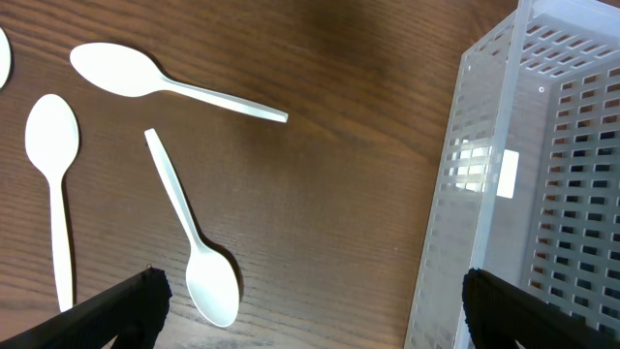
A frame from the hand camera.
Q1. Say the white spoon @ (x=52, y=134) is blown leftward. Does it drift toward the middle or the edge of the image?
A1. the edge

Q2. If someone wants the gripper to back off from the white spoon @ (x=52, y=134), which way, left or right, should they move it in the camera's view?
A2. right

